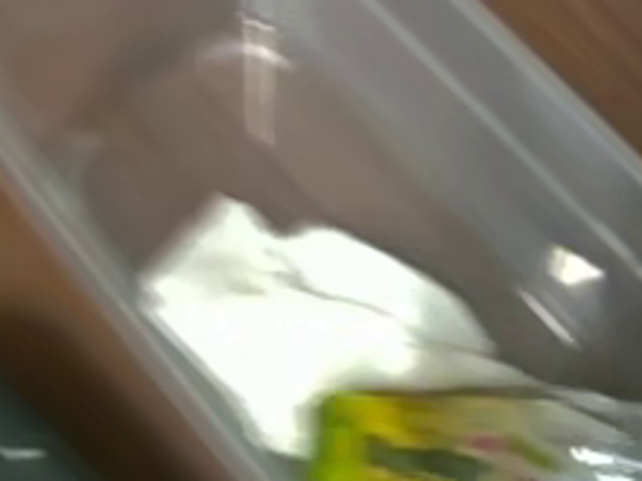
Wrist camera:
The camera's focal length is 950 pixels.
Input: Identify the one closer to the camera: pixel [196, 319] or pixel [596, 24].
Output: pixel [196, 319]
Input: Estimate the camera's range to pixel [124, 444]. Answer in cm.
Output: 31.9
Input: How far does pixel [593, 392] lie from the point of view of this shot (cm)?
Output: 33.1
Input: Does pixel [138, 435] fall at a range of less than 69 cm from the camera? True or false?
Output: True
